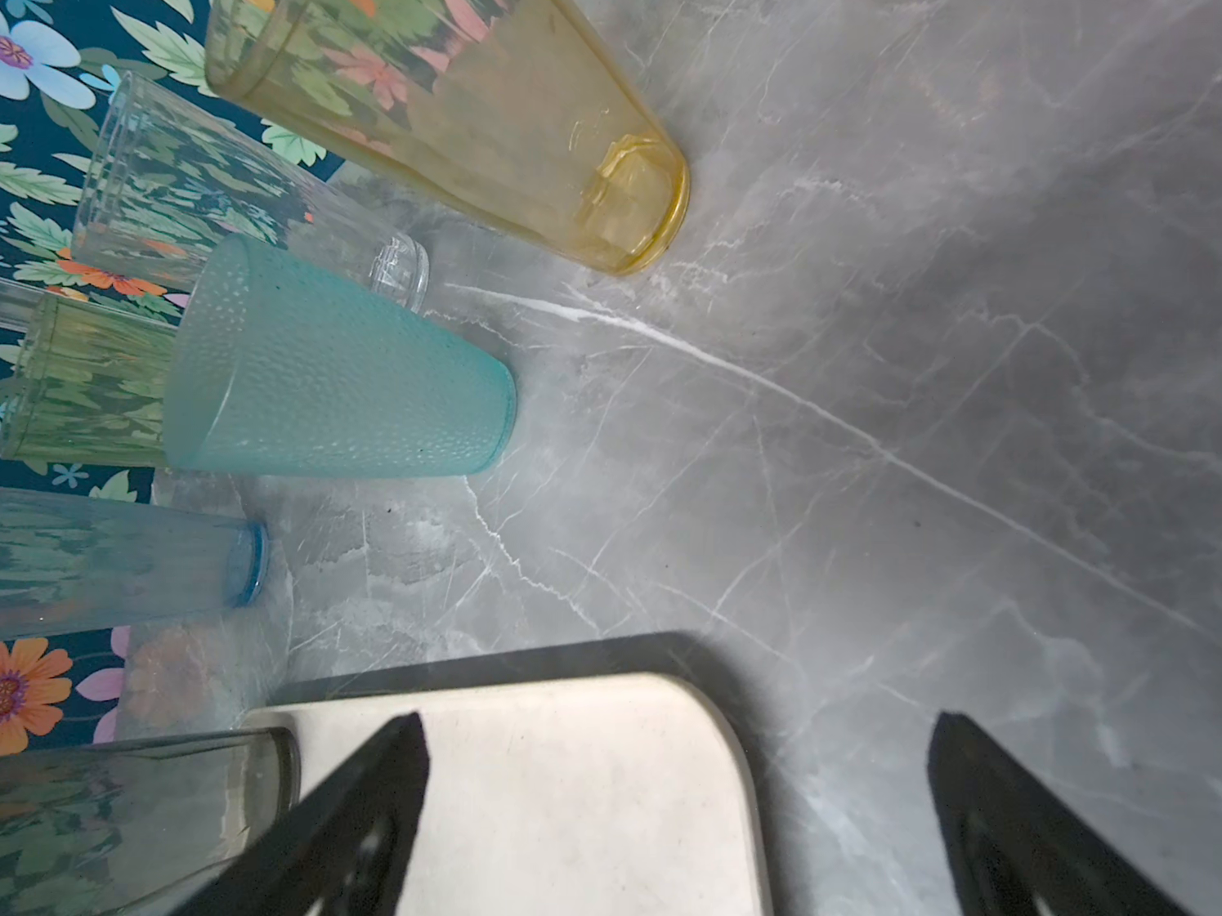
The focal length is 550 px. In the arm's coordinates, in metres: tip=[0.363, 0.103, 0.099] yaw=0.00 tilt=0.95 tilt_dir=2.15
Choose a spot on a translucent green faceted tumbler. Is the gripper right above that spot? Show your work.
Translucent green faceted tumbler: at (319, 382)
Spot straight below the gripper: (841, 683)
Gap right in the image ≈ -0.140 m
Gap up in the image ≈ 0.089 m
Image right, in the arm's axes = (cos(yaw), sin(yaw)) = (cos(0.00), sin(0.00)) = (1.000, 0.000)
Image up, in the arm's axes = (-sin(yaw), cos(yaw)) = (0.000, 1.000)
Move = gap right × image right + gap up × image up = -0.140 × (1.000, 0.000) + 0.089 × (0.000, 1.000) = (-0.140, 0.089) m
Goal = tip + move = (0.363, 0.103) + (-0.140, 0.089) = (0.223, 0.192) m
Distance to move = √((-0.140)² + 0.089²) = 0.166 m
Lined up (within 0.02 m)? 0.166 ≥ 0.02, so no
